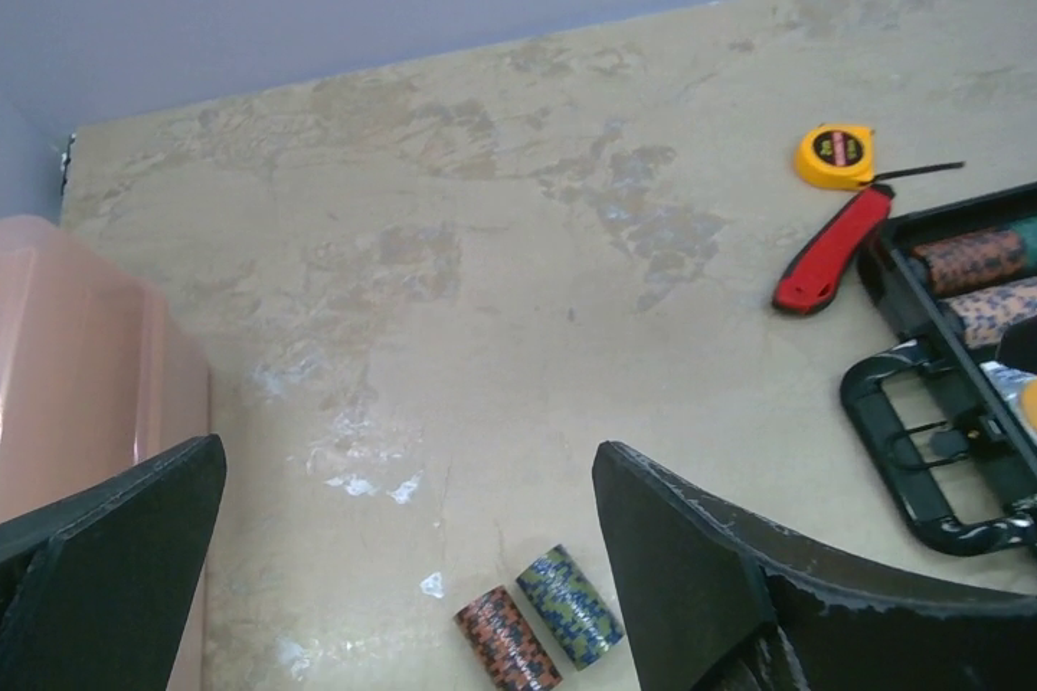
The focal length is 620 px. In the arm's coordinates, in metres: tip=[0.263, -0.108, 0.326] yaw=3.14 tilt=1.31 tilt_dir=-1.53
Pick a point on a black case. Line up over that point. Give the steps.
Black case: at (980, 435)
Spot straight below the gripper: (488, 590)
Gap right in the image ≈ 0.319 m
Gap up in the image ≈ 0.085 m
Image right, in the arm's axes = (cos(yaw), sin(yaw)) = (cos(3.14), sin(3.14)) = (-1.000, 0.002)
Image up, in the arm's axes = (-sin(yaw), cos(yaw)) = (-0.002, -1.000)
Move = gap right * image right + gap up * image up = 0.319 * (-1.000, 0.002) + 0.085 * (-0.002, -1.000) = (-0.319, -0.084) m
Goal = tip + move = (0.263, -0.108) + (-0.319, -0.084) = (-0.056, -0.192) m
Length of the move = sqrt((-0.319)^2 + (-0.084)^2) = 0.330 m
Lined up already (within 0.02 m)? 0.330 >= 0.02, so no
